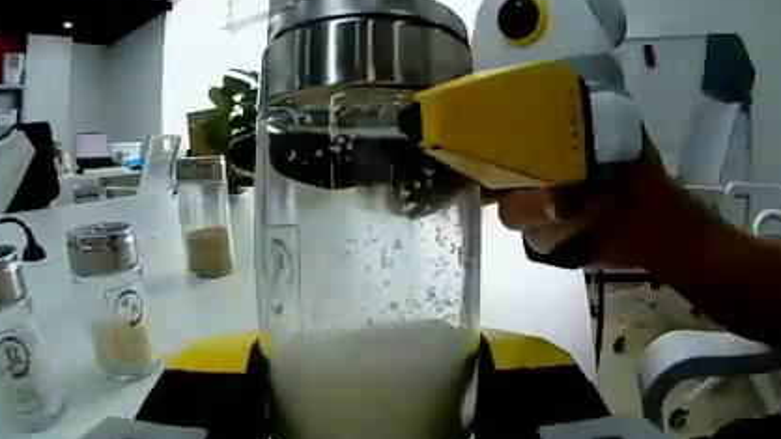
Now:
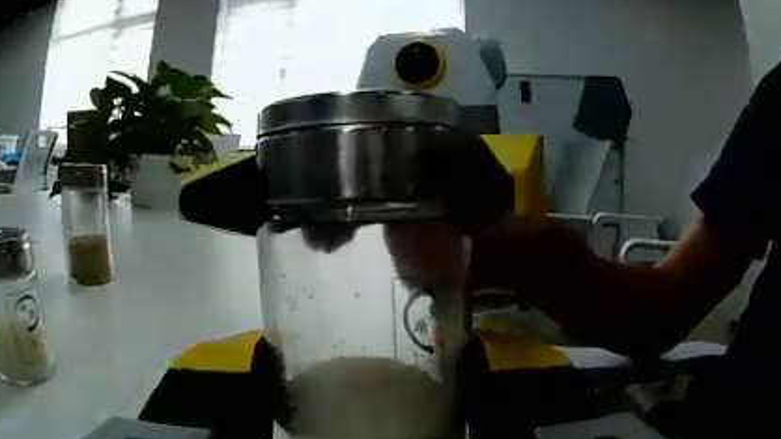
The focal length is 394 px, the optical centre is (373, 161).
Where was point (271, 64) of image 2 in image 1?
hidden
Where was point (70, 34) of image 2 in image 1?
[182, 42]
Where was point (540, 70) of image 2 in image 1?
[661, 31]
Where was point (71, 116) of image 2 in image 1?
[191, 117]
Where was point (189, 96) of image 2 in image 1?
hidden
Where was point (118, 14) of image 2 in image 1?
[230, 17]
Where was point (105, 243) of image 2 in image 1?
[226, 235]
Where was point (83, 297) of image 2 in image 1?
[200, 290]
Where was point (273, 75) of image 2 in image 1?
hidden
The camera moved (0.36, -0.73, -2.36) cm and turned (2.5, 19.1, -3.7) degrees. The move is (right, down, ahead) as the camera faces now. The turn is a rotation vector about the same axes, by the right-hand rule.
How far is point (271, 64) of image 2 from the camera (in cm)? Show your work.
Match in image 1: hidden, so can't triangulate
Depth ~ 252.0 cm
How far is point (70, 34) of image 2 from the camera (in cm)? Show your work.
Match in image 1: (182, 42)
Lens distortion: too large to triangulate
Depth ~ 290.1 cm
